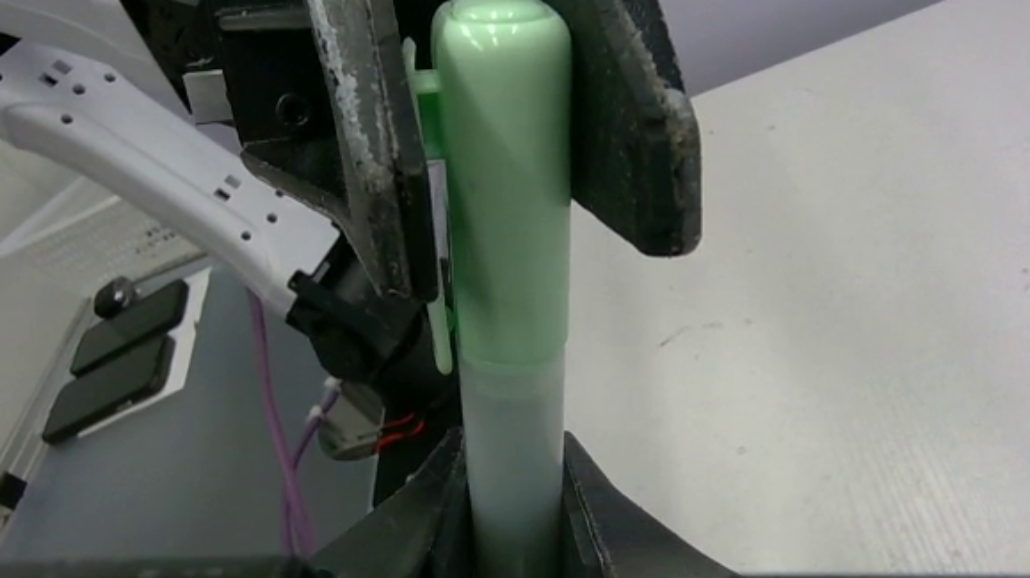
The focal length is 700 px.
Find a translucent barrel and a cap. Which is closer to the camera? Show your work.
Translucent barrel: at (516, 461), depth ≈ 9.6 cm
Cap: at (504, 159), depth ≈ 6.9 cm
Depths: 6.9 < 9.6
Closer to the camera: cap
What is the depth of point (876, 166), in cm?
48.3
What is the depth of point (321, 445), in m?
0.545
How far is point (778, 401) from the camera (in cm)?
40.8
